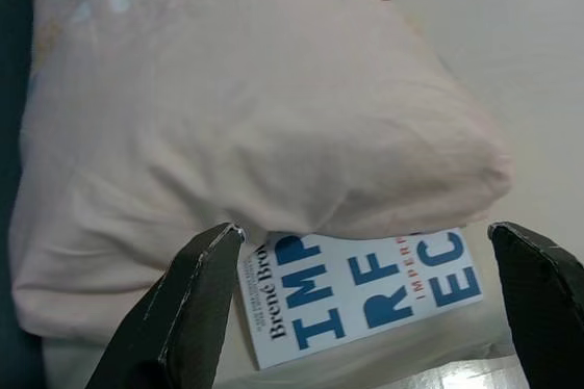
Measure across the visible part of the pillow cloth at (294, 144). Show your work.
Physical size ≈ 36.3 cm
Edges: (22, 144), (502, 144)
Size in the image = 502 - 22 = 480 px
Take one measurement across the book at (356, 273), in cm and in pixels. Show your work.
Physical size ≈ 20.4 cm
Edges: (245, 308), (464, 240)
Size in the image = √((464 - 245)² + (308 - 240)²) = 229 px
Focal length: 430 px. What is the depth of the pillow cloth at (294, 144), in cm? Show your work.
Distance = focal length · physical size / size in the image = 430 · 36.3 / 480 = 32.5 cm
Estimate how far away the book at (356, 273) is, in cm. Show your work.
Distance = focal length · physical size / size in the image = 430 · 20.4 / 229 = 38.3 cm
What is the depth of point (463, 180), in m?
0.33
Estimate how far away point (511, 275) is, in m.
0.10
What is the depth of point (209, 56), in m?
0.32
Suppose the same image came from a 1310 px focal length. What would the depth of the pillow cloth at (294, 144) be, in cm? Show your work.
Distance = focal length · physical size / size in the image = 1310 · 36.3 / 480 = 99.1 cm
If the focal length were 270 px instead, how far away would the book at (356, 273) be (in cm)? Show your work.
Distance = focal length · physical size / size in the image = 270 · 20.4 / 229 = 24.1 cm
